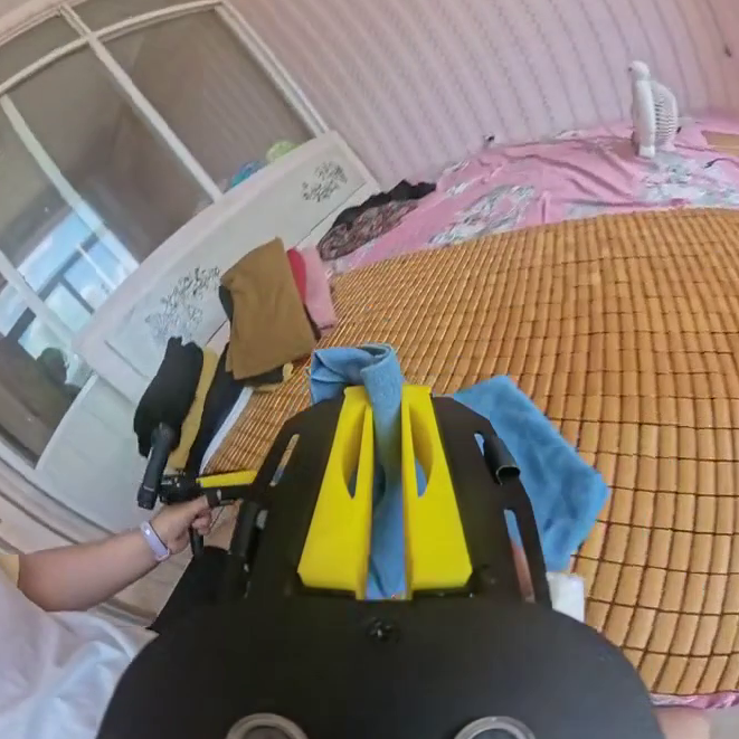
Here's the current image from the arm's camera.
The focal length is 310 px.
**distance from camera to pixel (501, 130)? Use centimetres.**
The camera is 131.5 cm from pixel (501, 130).

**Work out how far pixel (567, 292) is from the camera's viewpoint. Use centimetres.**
Estimated at 47.3 cm.

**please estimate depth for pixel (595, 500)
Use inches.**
Approximately 9.3 in.

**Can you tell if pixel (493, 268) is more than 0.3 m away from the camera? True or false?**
true

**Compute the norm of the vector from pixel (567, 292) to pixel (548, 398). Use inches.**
Roughly 9.0 in.

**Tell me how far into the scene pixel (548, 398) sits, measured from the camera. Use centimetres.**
Roughly 37.3 cm.

